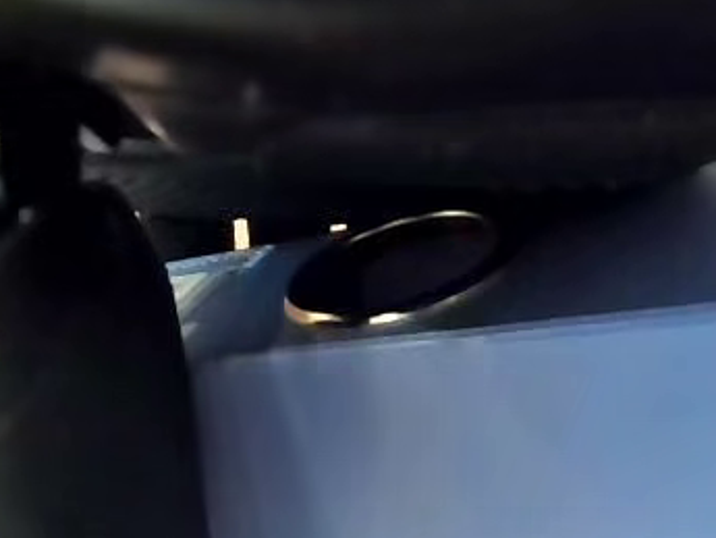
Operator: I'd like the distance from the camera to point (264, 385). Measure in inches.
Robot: 2.8 inches
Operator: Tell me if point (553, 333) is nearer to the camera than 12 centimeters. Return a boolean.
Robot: True
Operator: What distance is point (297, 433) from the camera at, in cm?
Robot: 7.2 centimeters
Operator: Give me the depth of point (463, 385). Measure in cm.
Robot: 6.7 centimeters
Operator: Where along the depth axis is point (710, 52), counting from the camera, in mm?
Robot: 58 millimeters
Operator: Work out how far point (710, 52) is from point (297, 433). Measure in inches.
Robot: 2.2 inches
